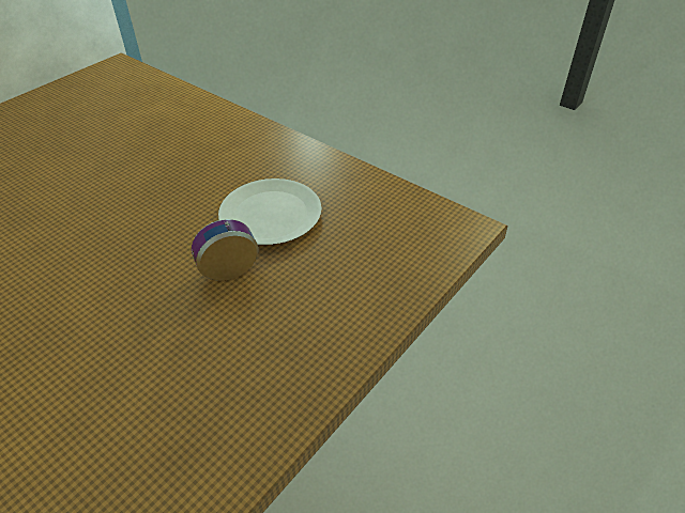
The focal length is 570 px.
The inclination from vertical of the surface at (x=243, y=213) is 90 degrees.
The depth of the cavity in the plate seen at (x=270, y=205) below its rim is 9 mm.
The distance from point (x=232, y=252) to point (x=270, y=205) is 166 mm.
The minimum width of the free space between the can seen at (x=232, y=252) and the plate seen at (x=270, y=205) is 21 mm.
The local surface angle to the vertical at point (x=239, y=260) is 0 degrees.
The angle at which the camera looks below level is 44 degrees.
